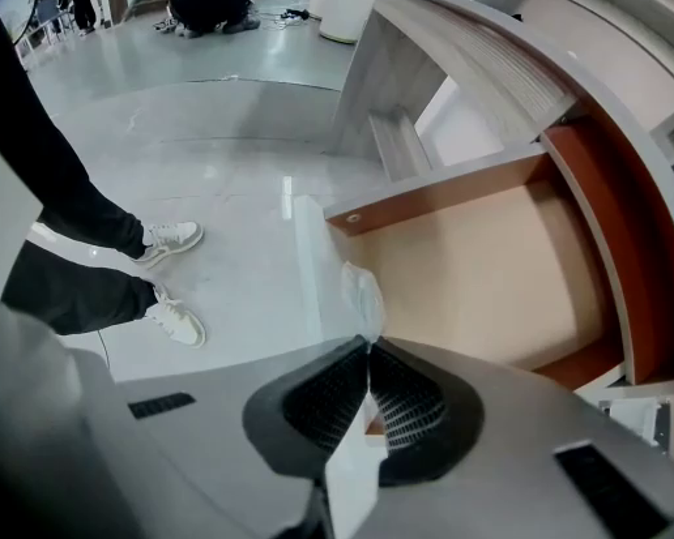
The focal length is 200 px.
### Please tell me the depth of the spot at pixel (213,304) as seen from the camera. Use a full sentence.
In this image, the depth of the spot at pixel (213,304) is roughly 0.579 m.

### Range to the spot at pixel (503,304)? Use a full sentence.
Seen from the camera, the spot at pixel (503,304) lies at a depth of 0.136 m.

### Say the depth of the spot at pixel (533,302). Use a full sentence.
Measured from the camera, the spot at pixel (533,302) is 0.121 m away.

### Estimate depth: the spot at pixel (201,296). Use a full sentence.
The camera is separated from the spot at pixel (201,296) by 0.574 m.

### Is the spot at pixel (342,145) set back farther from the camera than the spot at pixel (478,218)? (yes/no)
yes

